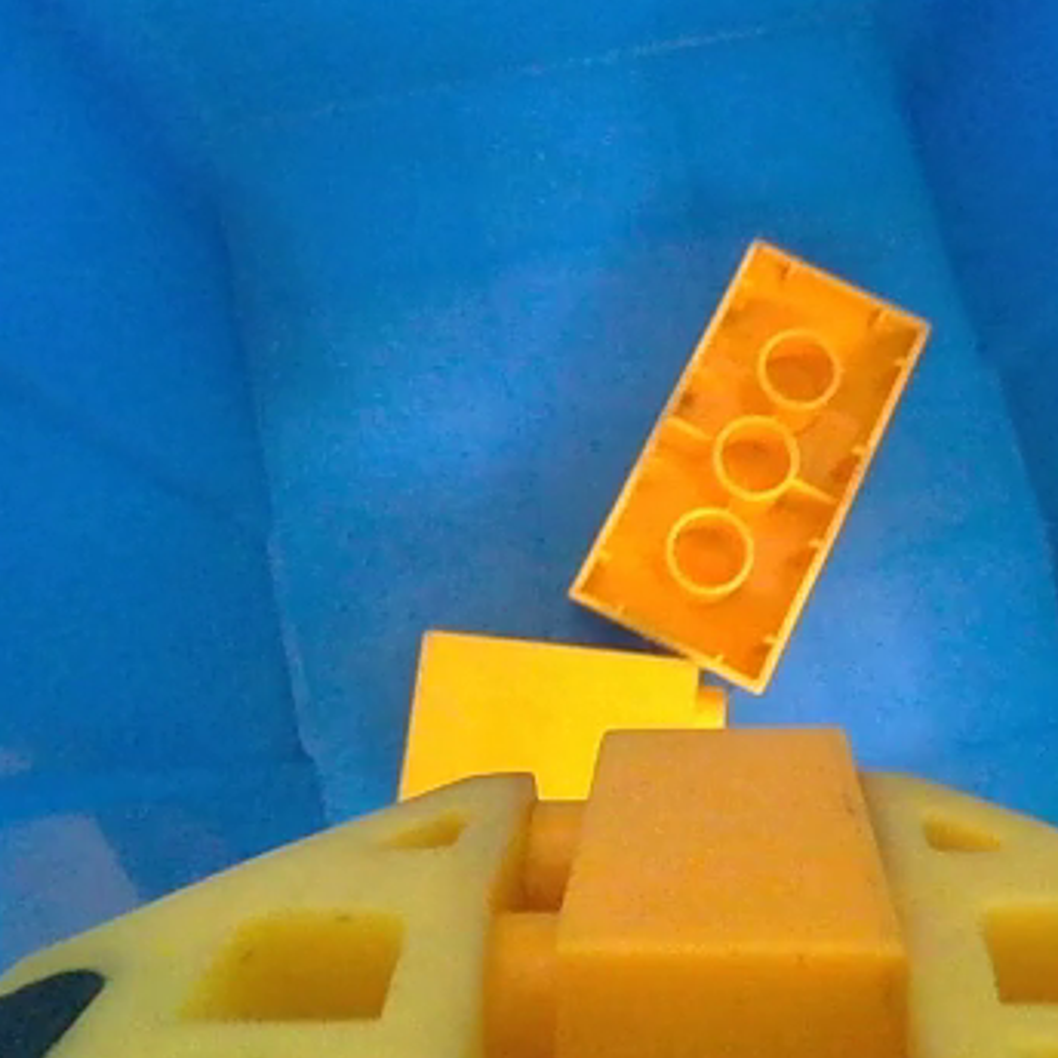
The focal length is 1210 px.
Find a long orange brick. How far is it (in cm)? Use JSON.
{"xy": [755, 462], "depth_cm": 18.0}
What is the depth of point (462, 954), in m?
0.065
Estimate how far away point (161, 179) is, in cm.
17.3
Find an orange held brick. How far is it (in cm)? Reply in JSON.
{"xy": [724, 979], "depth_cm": 6.2}
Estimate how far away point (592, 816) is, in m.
0.076
